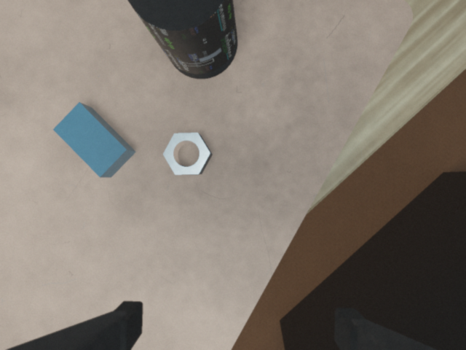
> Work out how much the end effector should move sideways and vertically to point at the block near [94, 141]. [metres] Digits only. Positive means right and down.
(-0.112, -0.091)
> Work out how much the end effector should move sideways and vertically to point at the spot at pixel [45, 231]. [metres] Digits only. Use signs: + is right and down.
(-0.163, -0.018)
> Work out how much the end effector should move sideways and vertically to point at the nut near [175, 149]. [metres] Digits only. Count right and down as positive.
(-0.051, -0.085)
